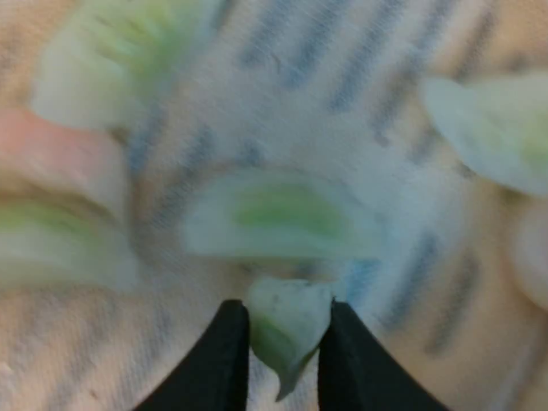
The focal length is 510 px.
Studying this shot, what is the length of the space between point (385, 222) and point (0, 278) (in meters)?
0.097

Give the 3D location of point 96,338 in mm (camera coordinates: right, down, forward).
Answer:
(-44, 33, 127)

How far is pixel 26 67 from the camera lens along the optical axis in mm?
120

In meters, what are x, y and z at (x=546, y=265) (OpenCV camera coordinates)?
(0.070, 0.015, 0.132)

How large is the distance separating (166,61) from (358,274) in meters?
0.074

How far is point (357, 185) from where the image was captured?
14.0 centimetres

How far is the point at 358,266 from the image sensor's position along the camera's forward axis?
136mm

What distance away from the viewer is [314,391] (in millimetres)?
133

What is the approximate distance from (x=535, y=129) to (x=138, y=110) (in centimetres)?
10.2

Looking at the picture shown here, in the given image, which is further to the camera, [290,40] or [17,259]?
[290,40]

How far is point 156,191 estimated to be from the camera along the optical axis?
5.02 inches

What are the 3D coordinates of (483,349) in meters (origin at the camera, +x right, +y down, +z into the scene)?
(0.055, 0.038, 0.135)

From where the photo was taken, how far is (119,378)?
0.127 meters

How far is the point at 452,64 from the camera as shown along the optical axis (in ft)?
0.470

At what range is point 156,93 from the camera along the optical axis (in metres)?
0.128

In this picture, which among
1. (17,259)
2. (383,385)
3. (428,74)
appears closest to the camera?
(383,385)

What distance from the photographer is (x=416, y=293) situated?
0.445ft

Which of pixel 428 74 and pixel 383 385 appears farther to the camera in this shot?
pixel 428 74

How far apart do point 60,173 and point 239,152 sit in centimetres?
4.4

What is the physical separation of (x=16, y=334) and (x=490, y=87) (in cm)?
13.7

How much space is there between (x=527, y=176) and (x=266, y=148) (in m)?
0.069

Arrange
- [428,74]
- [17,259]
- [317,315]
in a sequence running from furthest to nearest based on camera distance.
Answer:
[428,74] → [17,259] → [317,315]
